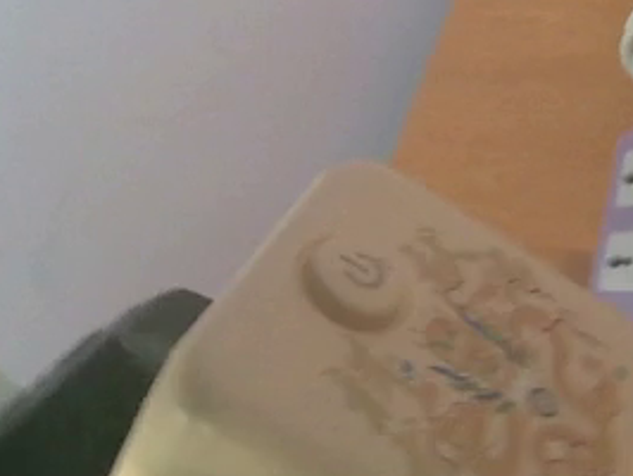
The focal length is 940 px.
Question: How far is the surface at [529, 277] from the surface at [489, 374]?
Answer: 0.020 metres

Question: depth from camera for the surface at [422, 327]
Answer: 0.116 metres

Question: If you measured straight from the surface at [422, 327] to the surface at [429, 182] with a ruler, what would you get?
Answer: 0.609 metres

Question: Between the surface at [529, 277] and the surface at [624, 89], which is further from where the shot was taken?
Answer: The surface at [624, 89]

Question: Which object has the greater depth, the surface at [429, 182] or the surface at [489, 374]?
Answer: The surface at [429, 182]

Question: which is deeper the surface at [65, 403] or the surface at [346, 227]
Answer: The surface at [65, 403]

